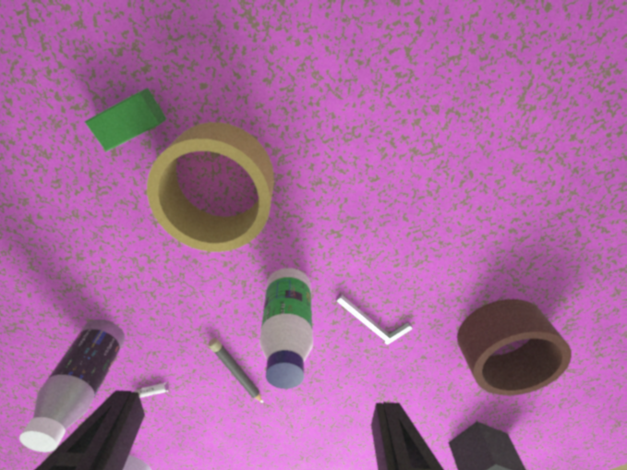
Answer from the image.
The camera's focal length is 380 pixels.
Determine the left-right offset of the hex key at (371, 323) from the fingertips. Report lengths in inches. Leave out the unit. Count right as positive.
3
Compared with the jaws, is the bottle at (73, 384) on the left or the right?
left
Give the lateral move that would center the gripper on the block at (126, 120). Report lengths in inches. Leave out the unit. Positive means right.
-5
